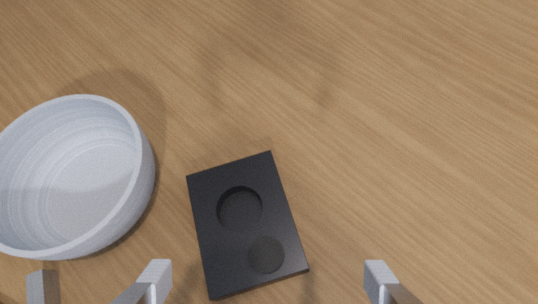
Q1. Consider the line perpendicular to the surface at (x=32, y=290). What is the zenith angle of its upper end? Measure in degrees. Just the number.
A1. 0

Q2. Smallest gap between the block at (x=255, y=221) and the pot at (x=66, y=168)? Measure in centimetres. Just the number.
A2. 2.7

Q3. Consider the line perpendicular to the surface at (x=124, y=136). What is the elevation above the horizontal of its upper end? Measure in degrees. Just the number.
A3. 30

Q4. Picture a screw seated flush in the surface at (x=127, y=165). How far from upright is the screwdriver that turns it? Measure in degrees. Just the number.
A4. 0

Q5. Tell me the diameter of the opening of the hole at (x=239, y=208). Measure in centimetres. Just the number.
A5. 4.0

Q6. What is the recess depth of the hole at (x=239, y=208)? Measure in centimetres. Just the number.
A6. 1.5

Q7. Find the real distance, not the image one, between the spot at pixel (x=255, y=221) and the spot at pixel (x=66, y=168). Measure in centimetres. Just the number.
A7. 20.3

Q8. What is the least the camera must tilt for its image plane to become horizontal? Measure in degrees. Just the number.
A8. 26

